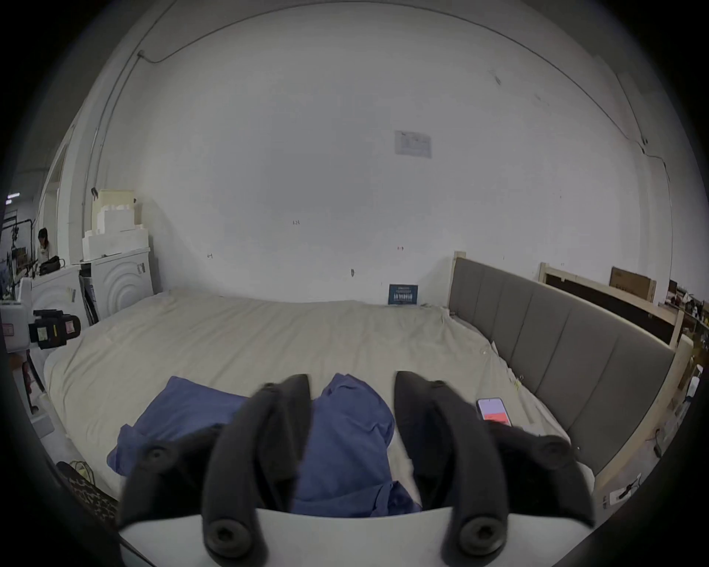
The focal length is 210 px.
How far away from the viewer does the spot at (222, 134) sit? Round it. Answer: The depth is 99 cm.
Let me know the depth of the spot at (449, 144). Round it. Answer: Roughly 102 cm.
I'm wondering how far the spot at (442, 191) is from the spot at (449, 144). Round it. Answer: 32 cm or so.
how far between the spot at (261, 275) and the spot at (450, 300)
Round it. Answer: ~113 cm
How far apart, point to point, are the spot at (391, 152) and the spot at (454, 209)? Round it. Answer: I get 50 cm.
Quick one: depth of the spot at (450, 300)? Round it. Answer: Roughly 111 cm.
distance from camera to the spot at (442, 191)? Round it. Answer: The depth is 110 cm.
farther from camera: the spot at (391, 152) than the spot at (261, 275)? (Y/N) Answer: N
